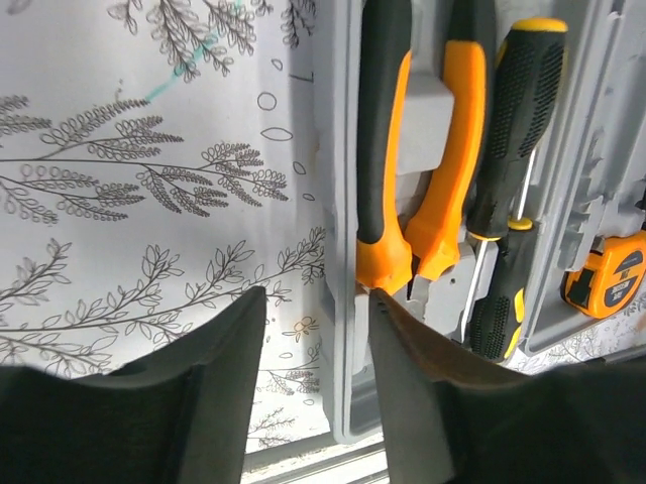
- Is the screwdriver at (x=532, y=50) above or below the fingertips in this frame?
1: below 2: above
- 2
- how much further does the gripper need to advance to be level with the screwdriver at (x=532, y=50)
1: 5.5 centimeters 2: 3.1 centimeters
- 1
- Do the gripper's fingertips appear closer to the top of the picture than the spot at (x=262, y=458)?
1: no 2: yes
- 2
